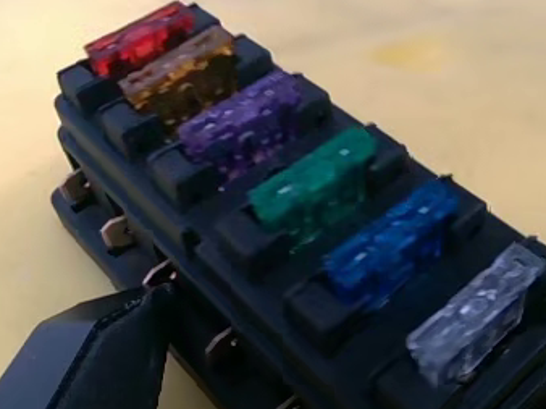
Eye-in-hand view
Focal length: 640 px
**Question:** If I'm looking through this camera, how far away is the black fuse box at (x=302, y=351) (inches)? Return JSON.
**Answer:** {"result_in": 3.2}

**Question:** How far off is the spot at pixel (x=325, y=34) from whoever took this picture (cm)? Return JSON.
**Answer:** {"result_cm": 18.1}

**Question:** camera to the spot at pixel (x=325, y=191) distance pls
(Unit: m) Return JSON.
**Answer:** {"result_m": 0.095}

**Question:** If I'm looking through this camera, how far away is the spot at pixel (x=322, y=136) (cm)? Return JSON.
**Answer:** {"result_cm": 11.1}

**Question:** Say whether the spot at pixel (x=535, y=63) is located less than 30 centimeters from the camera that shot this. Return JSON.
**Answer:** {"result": true}

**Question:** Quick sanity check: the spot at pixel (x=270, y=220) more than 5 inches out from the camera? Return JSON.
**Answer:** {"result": false}

